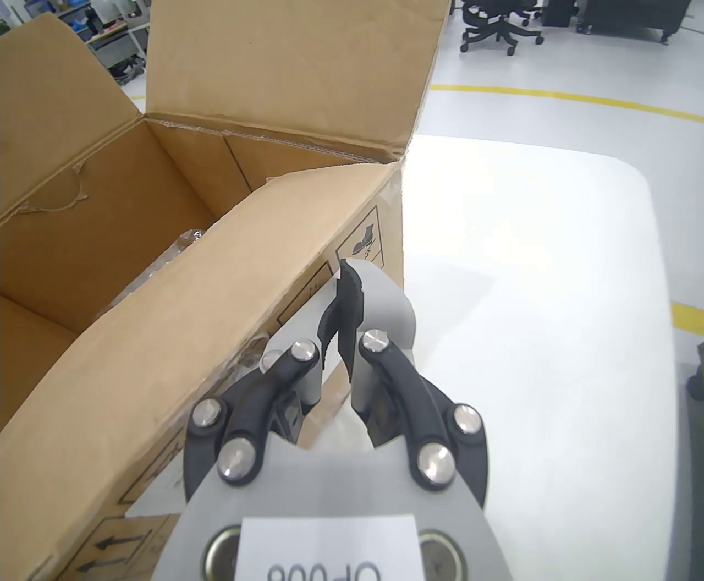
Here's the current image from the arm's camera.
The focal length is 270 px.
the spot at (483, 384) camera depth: 21.2 centimeters
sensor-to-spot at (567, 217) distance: 28.1 centimeters
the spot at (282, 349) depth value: 8.7 centimeters
